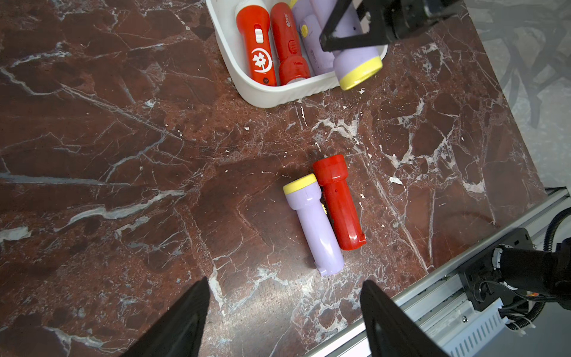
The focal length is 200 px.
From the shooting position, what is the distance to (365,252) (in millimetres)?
301

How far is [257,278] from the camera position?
9.95 inches

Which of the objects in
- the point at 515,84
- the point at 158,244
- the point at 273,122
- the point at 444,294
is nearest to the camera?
the point at 158,244

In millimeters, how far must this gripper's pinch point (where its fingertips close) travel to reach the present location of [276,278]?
179

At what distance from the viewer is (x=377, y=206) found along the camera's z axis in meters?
0.322

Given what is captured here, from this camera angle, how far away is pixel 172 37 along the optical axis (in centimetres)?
27.8

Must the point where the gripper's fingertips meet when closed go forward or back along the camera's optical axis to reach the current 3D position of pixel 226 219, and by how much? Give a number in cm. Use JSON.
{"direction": "forward", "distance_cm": 16.0}

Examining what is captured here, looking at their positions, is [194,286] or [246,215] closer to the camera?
[194,286]

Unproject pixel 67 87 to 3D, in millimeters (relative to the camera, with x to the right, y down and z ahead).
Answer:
(-252, -98, 233)

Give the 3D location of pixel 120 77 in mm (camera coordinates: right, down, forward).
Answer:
(-205, -117, 250)

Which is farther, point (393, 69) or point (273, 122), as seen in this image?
point (393, 69)

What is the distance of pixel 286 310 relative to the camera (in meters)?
0.256

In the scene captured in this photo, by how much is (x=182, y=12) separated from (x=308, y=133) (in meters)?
0.245

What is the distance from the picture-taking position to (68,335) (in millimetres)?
196

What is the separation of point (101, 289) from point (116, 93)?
0.210 meters

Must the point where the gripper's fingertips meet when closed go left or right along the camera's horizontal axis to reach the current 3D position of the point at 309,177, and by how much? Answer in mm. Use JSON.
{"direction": "right", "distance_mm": 33}

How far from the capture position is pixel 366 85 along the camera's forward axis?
0.362 m

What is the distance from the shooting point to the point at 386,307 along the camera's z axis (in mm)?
74

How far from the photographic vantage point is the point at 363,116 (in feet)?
1.139

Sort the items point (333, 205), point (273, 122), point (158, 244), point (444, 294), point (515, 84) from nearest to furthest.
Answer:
point (158, 244), point (333, 205), point (273, 122), point (444, 294), point (515, 84)

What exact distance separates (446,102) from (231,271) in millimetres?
507

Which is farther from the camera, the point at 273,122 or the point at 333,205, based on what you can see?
the point at 273,122

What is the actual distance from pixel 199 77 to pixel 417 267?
1.409 feet

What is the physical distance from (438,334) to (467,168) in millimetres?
289

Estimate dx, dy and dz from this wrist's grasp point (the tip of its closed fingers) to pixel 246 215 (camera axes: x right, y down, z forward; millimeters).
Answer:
(-49, -4, 168)

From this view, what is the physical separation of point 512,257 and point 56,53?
71.8 centimetres

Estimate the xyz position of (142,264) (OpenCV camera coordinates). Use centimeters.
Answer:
(-15.8, 9.0, 22.3)
